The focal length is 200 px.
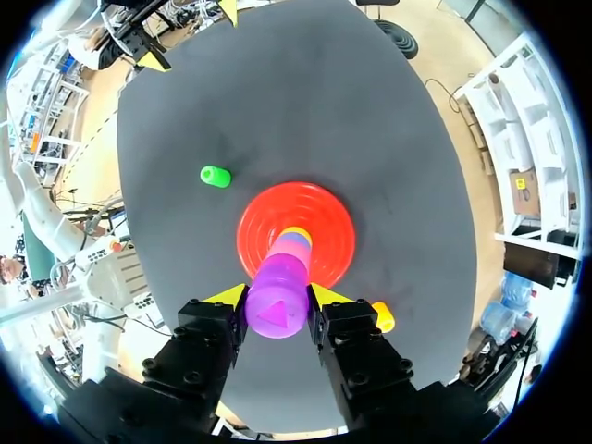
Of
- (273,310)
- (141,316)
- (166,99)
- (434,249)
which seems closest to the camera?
(273,310)

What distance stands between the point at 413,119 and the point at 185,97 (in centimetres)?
42.3

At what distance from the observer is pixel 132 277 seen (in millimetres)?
462

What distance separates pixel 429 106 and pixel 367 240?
27.1 cm

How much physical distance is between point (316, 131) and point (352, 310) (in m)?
0.259

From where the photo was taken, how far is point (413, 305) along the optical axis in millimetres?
261

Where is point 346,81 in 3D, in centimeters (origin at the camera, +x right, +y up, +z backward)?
(10.3, 22.4, -25.9)

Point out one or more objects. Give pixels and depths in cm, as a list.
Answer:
- small purple plastic cylinder (277, 308): 7.6 cm

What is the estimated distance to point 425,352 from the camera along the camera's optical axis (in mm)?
255

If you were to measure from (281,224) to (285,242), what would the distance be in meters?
0.075

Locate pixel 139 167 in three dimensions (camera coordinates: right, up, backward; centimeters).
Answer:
(-31.1, 10.3, -32.4)

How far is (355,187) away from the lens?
0.269 meters

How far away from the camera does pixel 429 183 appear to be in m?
0.249

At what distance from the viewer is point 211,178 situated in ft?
0.803

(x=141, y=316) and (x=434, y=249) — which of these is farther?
(x=141, y=316)

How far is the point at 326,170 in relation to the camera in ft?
0.899

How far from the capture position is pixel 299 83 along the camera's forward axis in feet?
0.889

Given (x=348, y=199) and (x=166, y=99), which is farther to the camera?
(x=166, y=99)
